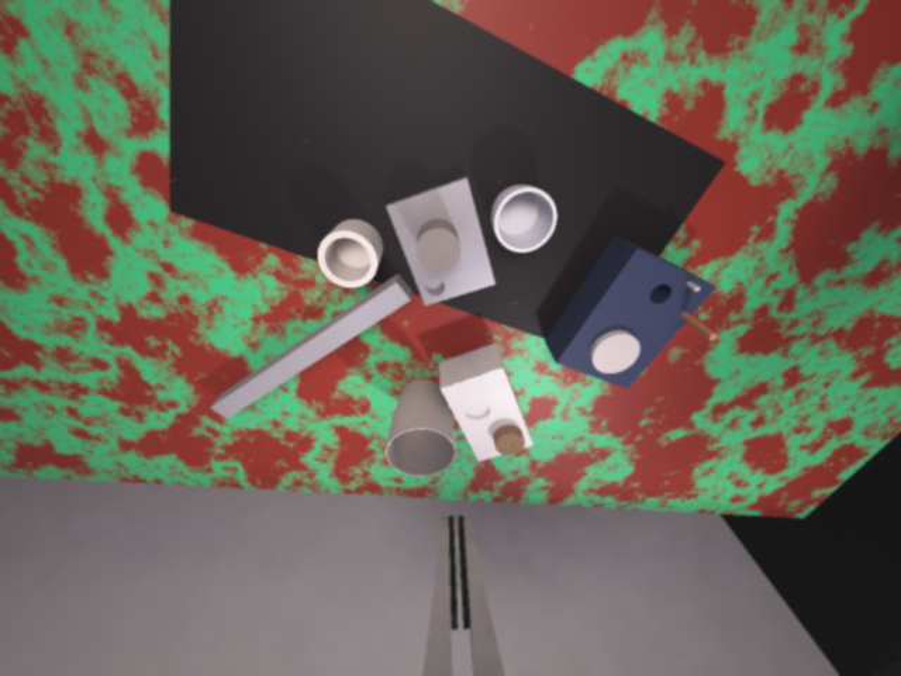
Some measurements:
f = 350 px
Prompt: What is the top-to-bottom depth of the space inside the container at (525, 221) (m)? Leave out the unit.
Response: 0.03

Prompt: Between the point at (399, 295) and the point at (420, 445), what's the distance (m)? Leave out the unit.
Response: 0.17

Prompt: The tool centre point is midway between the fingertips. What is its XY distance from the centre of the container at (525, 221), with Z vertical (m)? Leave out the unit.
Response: 0.07

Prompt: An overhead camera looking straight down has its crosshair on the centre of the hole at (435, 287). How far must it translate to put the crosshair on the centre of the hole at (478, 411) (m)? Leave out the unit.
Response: 0.13

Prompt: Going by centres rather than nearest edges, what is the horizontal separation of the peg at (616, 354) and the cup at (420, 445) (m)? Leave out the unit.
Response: 0.20

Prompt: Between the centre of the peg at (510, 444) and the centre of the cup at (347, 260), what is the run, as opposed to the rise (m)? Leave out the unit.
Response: 0.24

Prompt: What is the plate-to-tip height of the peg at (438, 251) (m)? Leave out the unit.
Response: 0.03

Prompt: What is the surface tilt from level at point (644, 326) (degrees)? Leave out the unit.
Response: 0

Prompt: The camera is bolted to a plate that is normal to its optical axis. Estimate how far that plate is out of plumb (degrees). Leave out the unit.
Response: 59

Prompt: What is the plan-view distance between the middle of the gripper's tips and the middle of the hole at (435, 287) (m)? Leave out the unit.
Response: 0.04

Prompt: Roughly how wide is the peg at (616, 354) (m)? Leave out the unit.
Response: 0.04

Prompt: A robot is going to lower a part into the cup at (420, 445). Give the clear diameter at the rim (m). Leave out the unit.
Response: 0.06

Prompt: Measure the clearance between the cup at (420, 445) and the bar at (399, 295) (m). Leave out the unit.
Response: 0.08

